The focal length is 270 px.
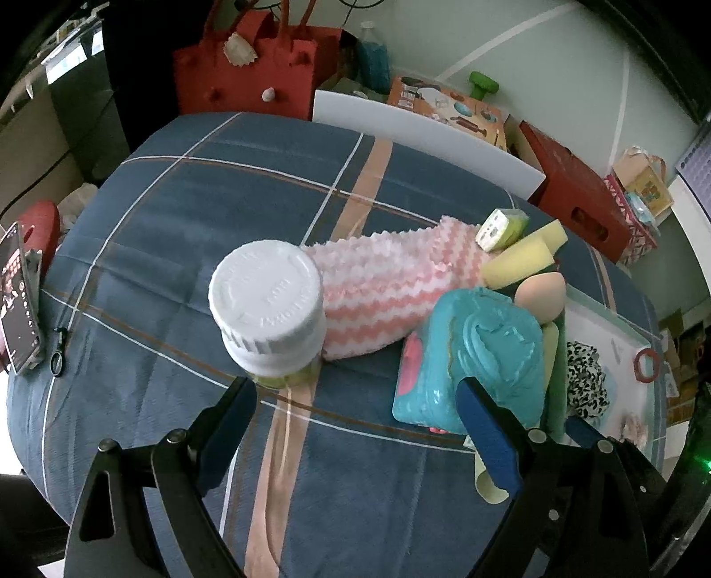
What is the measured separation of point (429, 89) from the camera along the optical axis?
1.291 feet

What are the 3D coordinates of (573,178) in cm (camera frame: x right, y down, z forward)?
(45.0, -26.1, 37.8)

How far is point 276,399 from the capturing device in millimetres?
180

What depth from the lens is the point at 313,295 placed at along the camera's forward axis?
111 millimetres

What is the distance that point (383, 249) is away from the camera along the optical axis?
0.775 feet

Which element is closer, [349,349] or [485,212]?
[349,349]

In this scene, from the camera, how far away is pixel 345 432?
17.8cm

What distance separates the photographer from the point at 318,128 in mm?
324

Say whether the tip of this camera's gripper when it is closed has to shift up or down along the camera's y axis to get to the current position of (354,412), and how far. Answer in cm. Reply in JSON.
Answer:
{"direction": "down", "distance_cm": 4.1}

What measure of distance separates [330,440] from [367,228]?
0.188 metres

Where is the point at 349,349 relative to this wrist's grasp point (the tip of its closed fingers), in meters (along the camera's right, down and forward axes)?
(-0.003, -0.004, 0.062)

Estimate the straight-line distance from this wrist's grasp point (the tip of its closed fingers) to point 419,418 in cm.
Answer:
5.1

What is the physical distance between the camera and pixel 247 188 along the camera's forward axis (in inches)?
9.74

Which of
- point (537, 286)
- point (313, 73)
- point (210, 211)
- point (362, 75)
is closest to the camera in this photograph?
point (537, 286)

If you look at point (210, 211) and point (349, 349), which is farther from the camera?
point (210, 211)

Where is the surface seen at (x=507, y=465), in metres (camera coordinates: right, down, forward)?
(0.047, 0.049, 0.064)

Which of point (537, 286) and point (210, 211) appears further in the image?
point (210, 211)

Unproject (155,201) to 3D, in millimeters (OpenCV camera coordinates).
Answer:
(-213, -111, 219)

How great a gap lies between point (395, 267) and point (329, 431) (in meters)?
0.143

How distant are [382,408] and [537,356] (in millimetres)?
113

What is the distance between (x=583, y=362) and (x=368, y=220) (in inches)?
10.35

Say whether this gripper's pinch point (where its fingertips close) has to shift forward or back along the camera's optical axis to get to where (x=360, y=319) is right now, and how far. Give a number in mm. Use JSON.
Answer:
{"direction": "forward", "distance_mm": 71}

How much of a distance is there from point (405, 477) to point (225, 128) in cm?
45.3

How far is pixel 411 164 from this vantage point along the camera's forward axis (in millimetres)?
320

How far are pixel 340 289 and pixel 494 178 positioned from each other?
1.167 ft

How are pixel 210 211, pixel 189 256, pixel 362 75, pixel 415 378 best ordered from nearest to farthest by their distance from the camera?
pixel 415 378
pixel 189 256
pixel 210 211
pixel 362 75

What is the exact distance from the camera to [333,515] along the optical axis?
14.9 centimetres
